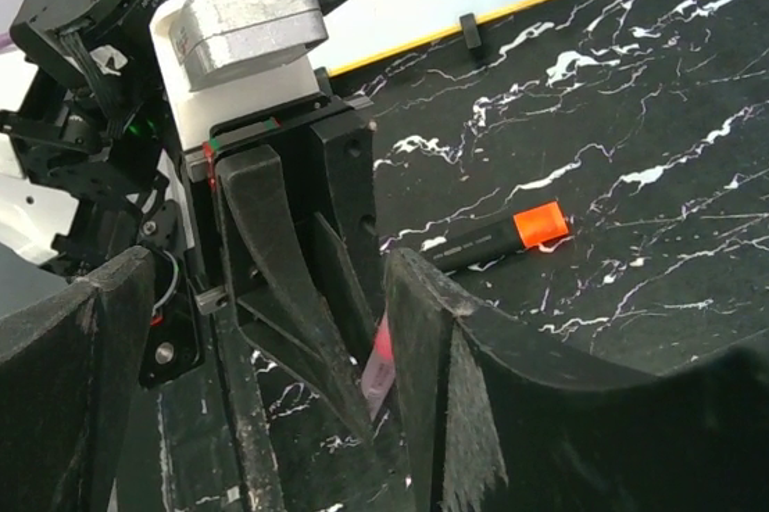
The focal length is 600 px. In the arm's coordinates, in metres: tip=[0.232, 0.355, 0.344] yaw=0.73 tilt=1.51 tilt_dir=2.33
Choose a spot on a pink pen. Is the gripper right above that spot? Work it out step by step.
Pink pen: pixel (376, 386)
Spot straight below the gripper: (517, 479)
Offset right in the image ≈ -0.008 m
Offset up in the image ≈ -0.003 m
Image right, in the arm's axes = (cos(yaw), sin(yaw)) = (cos(0.73), sin(0.73)) = (0.745, 0.667)
Image up, in the arm's axes = (-sin(yaw), cos(yaw)) = (-0.667, 0.745)
Move = offset right * image right + offset up * image up = -0.008 * (0.745, 0.667) + (-0.003) * (-0.667, 0.745) = (-0.004, -0.008) m
Target = tip + move = (0.232, 0.355) + (-0.004, -0.008) = (0.228, 0.347) m
Length of the move = sqrt((-0.004)^2 + (-0.008)^2) = 0.009 m
Lined up (within 0.02 m)? 0.009 < 0.02, so yes
